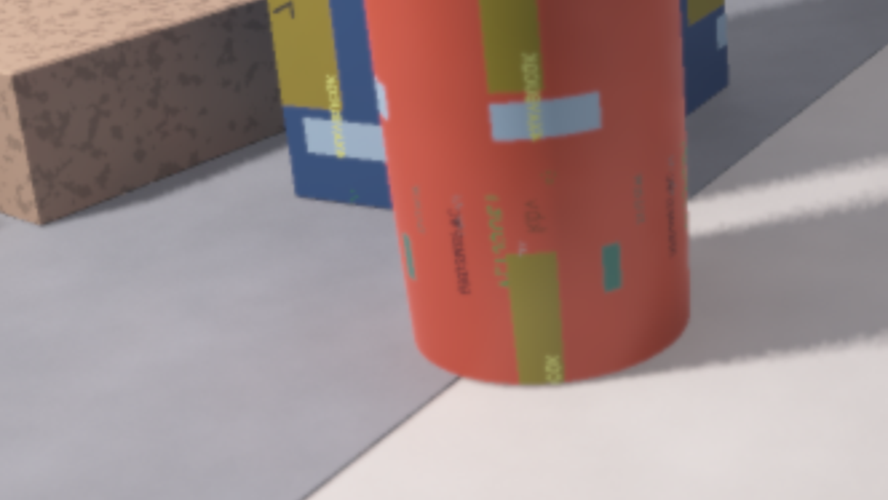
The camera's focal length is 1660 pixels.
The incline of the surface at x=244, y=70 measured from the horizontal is 90 degrees.
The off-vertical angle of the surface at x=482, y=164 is 1 degree.
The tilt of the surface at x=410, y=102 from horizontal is 89 degrees.
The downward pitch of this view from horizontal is 22 degrees.
